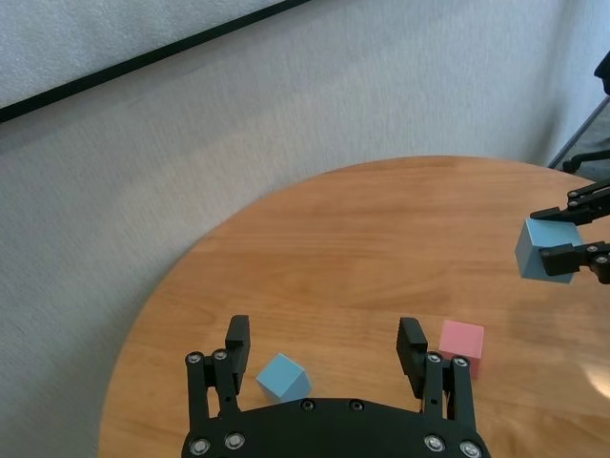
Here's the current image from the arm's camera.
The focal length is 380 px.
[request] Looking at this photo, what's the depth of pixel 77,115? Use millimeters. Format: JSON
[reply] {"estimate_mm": 396}
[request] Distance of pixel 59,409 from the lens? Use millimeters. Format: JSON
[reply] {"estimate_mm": 479}
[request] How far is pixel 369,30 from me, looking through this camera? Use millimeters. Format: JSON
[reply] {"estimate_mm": 649}
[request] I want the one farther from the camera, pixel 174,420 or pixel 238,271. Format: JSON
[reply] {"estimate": "pixel 238,271"}
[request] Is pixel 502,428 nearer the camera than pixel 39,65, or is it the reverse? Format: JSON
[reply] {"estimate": "pixel 502,428"}
